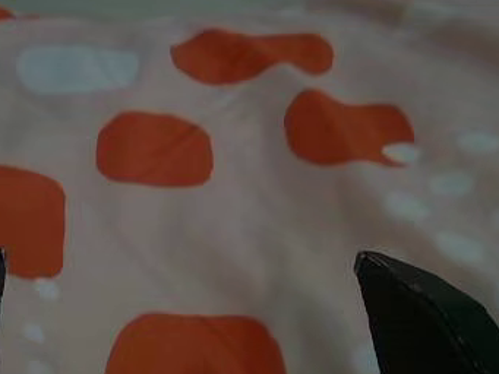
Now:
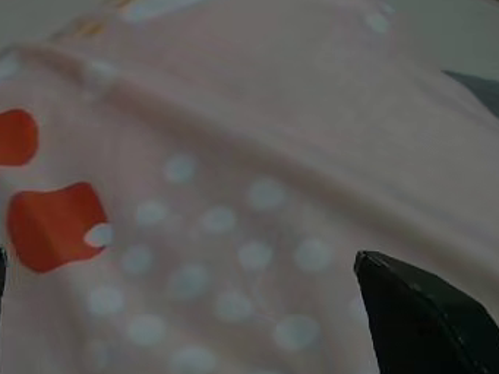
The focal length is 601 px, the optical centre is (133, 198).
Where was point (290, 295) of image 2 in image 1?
out of view
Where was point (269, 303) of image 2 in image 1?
out of view
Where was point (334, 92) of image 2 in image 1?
out of view
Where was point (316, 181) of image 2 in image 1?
out of view
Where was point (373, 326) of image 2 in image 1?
on the gripper
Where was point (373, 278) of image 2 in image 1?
on the gripper
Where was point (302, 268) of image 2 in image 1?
out of view
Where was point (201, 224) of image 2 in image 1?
out of view
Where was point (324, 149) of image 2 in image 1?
out of view
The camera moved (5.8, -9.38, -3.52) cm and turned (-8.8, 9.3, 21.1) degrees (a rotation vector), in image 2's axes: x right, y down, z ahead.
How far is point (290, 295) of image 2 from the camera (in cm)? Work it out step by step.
Match in image 1: out of view, so can't triangulate
Depth by eye ≈ 21.3 cm
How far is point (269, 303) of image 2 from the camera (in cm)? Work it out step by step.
Match in image 1: out of view, so can't triangulate
Depth by eye ≈ 21.5 cm
